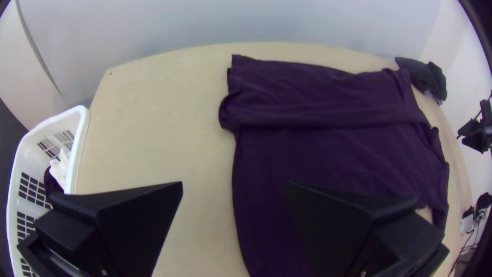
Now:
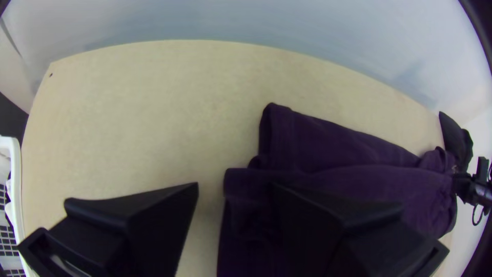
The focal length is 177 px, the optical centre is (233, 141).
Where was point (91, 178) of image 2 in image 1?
[154, 99]
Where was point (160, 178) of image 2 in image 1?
[191, 89]
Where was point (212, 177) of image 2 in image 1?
[214, 85]
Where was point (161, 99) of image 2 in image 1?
[187, 68]
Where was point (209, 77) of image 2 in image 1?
[207, 58]
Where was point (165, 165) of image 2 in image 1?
[193, 85]
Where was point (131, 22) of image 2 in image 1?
[153, 50]
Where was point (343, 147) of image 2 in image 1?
[275, 66]
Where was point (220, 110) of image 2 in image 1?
[214, 66]
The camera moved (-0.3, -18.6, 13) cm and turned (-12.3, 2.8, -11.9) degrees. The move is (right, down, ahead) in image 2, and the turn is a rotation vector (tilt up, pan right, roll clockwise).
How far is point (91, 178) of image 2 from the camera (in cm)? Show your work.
Match in image 1: (154, 99)
Lens distortion: too large to triangulate
Estimated depth ≈ 11.2 cm
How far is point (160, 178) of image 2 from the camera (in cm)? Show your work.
Match in image 1: (191, 89)
Lens distortion: too large to triangulate
Estimated depth ≈ 12.3 cm
